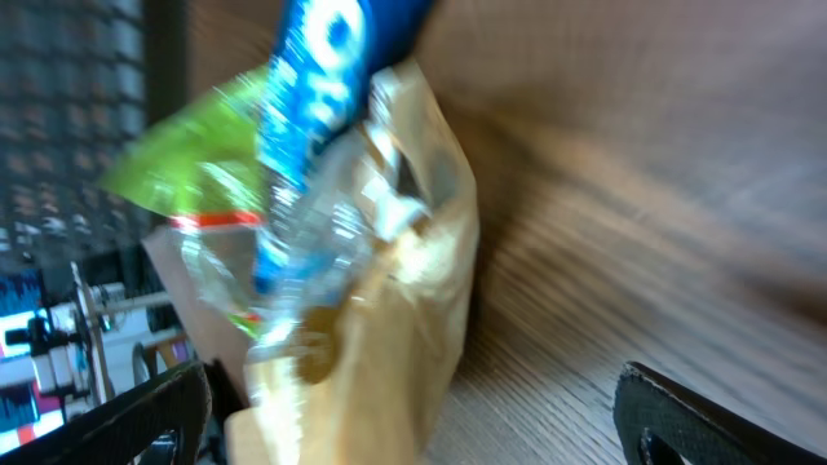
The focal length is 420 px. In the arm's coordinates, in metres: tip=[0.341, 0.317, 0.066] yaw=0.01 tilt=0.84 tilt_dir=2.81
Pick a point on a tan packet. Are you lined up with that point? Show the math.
Tan packet: at (407, 310)
Where the gripper would land if lowered vertically: (566, 305)
Offset right in the image ≈ -0.040 m
Offset up in the image ≈ -0.004 m
Image right, in the arm's axes = (cos(yaw), sin(yaw)) = (cos(0.01), sin(0.01)) = (1.000, 0.010)
Image up, in the arm's axes = (-sin(yaw), cos(yaw)) = (-0.010, 1.000)
Move = offset right * image right + offset up * image up = -0.040 * (1.000, 0.010) + (-0.004) * (-0.010, 1.000) = (-0.040, -0.004) m
New position = tip + move = (0.341, 0.317) + (-0.040, -0.004) = (0.301, 0.313) m
Distance to move = sqrt((-0.040)^2 + (-0.004)^2) = 0.040 m
Lined up (within 0.02 m)? 0.040 >= 0.02, so no
